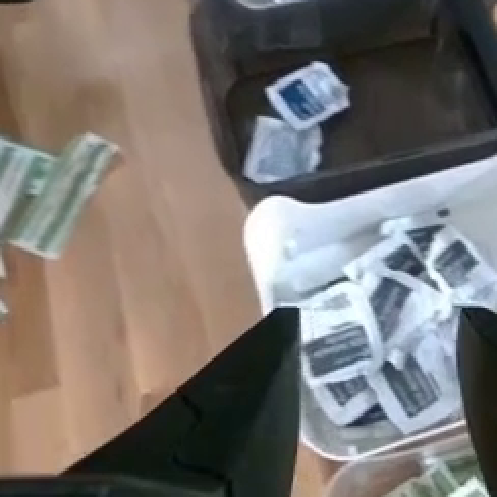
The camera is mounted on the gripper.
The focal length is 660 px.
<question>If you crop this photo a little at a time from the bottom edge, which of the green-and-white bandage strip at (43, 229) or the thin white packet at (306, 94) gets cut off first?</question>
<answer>the green-and-white bandage strip</answer>
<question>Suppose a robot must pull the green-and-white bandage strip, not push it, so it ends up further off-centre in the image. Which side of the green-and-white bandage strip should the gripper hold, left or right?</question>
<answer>left</answer>
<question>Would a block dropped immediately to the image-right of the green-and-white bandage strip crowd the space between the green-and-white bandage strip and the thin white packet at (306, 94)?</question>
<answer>yes</answer>
